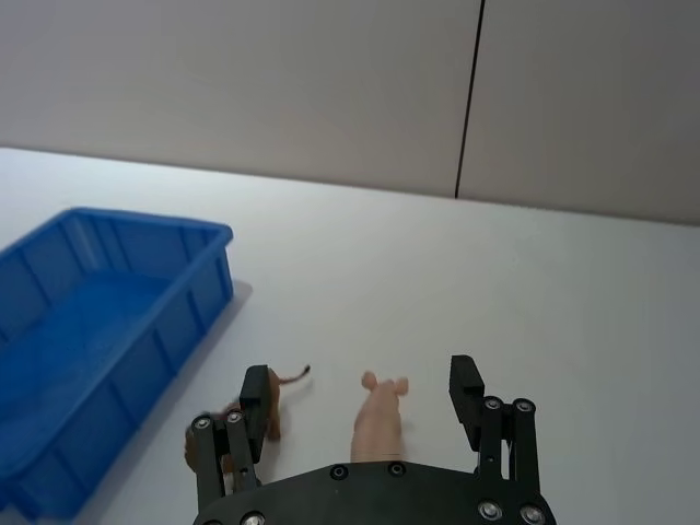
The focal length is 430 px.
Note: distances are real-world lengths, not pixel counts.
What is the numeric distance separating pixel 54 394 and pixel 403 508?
0.326 m

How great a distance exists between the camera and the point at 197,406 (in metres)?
0.315

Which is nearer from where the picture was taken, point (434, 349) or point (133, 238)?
point (434, 349)

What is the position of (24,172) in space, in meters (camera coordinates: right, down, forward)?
(-0.495, -0.139, 0.652)

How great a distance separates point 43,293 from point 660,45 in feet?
2.101

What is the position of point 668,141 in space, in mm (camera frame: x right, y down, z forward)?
(356, -135, 473)

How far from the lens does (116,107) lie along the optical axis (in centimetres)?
63.9

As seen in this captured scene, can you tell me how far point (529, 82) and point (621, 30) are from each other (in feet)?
0.305

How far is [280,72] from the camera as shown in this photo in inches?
21.55

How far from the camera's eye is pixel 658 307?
0.395 meters

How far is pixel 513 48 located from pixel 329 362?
387 millimetres

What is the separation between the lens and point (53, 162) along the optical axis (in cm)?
68.3

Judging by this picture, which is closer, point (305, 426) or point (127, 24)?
point (305, 426)

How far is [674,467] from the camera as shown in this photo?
275 millimetres

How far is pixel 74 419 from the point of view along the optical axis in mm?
234

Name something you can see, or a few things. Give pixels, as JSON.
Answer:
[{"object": "brown doll", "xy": [275, 415]}, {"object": "pink doll", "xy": [377, 423]}]

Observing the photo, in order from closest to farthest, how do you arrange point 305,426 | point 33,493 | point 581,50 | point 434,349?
1. point 33,493
2. point 305,426
3. point 434,349
4. point 581,50

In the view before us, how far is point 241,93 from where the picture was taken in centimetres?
57.6
